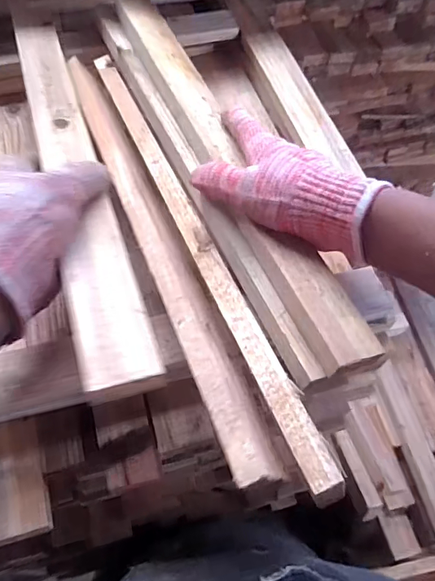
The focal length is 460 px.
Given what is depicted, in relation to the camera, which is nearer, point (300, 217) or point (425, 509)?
point (300, 217)

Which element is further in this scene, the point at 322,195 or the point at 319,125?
the point at 319,125

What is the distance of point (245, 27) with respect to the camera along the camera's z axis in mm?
582

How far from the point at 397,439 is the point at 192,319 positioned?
1.810 ft

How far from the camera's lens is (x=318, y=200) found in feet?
1.045

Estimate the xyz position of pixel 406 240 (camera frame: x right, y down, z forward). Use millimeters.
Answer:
(120, -31, 297)

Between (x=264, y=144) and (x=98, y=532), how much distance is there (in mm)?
424

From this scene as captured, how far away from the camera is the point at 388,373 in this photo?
0.764m

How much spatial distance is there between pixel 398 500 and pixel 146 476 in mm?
496

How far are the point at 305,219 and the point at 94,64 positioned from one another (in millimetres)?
325

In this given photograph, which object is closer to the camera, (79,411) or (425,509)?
(79,411)

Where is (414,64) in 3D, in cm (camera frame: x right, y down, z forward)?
(30.9, -35.3, 74.4)

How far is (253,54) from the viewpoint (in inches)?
21.84

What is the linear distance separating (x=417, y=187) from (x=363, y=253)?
2.478 ft

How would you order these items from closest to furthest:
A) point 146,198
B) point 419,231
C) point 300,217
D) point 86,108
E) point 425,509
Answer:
1. point 419,231
2. point 300,217
3. point 146,198
4. point 86,108
5. point 425,509

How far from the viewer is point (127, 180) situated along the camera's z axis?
388mm

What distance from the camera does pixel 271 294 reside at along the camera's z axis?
338 mm

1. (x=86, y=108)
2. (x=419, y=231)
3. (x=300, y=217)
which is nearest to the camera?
(x=419, y=231)

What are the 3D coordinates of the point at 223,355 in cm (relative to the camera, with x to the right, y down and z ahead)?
(0.4, 4.3, 29.9)

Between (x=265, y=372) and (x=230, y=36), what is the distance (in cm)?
47.0

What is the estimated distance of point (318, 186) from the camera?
0.319 meters

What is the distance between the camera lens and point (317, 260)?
1.140 ft

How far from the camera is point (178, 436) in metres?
0.336
